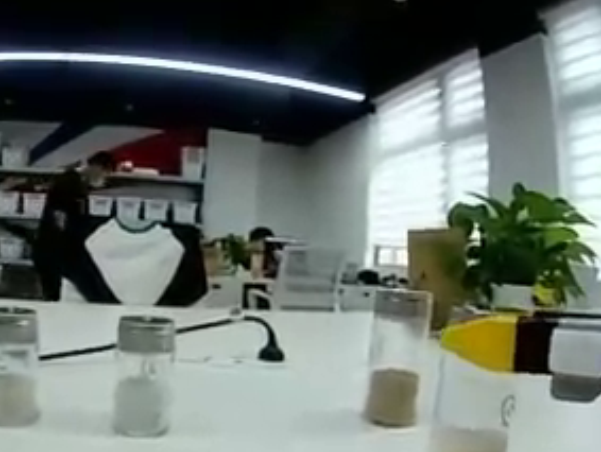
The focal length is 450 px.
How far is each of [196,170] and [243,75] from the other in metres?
1.65

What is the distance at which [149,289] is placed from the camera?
1259mm

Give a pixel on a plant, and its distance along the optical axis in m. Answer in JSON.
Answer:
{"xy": [523, 240], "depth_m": 0.888}

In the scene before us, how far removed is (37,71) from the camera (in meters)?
3.78

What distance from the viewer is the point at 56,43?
3.16 m

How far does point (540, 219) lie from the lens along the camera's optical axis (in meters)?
0.91

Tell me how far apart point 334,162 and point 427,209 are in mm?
1787

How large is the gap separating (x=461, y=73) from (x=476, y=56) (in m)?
0.21

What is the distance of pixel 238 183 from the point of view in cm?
522.6

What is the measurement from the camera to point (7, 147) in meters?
4.24

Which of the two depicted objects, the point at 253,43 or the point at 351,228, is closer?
the point at 253,43

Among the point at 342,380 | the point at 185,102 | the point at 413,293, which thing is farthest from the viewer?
the point at 185,102

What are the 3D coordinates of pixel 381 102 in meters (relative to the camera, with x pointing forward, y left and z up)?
(4.432, -0.859, 1.259)

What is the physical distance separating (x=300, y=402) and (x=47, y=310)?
0.69 meters

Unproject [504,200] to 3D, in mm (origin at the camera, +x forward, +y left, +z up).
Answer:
(2846, -1411, 206)

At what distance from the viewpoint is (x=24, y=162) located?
432.7 centimetres

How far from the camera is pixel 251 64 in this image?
392.1 centimetres

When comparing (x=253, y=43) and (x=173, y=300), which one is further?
(x=253, y=43)

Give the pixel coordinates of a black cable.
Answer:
(207, 325)
